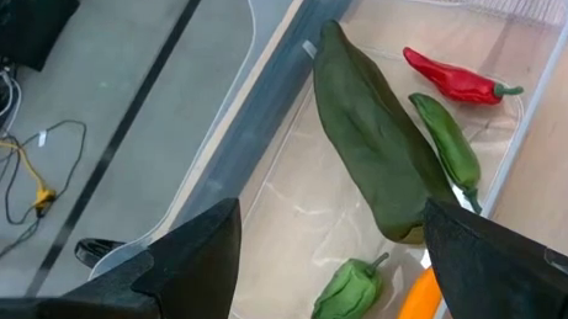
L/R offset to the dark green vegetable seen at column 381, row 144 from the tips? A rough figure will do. right 29 mm
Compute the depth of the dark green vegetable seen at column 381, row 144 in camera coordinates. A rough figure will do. 183 mm
